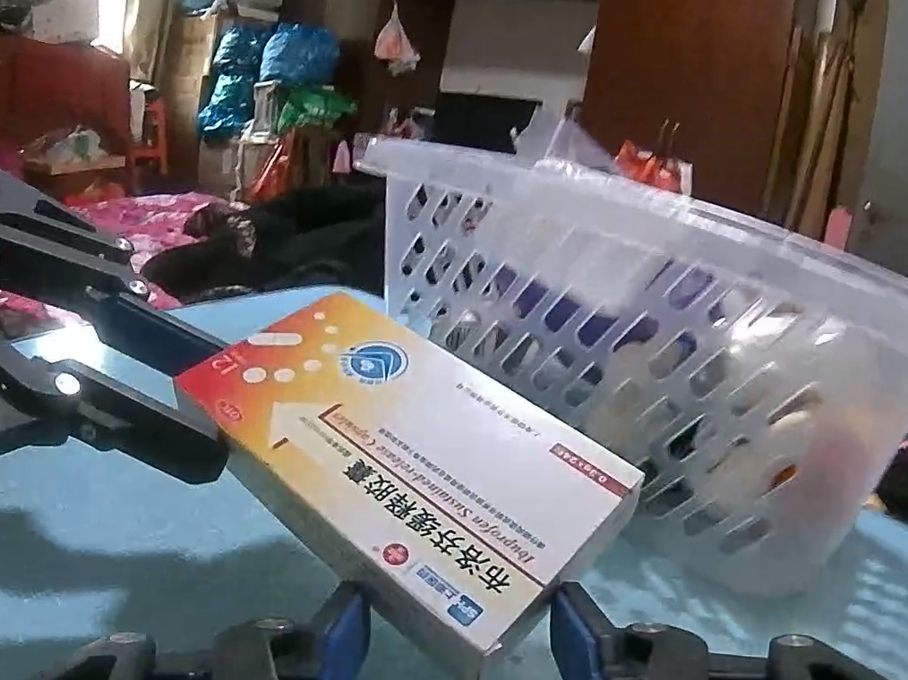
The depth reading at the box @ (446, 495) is 6.4 inches.
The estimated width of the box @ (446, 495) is 2.7 inches.
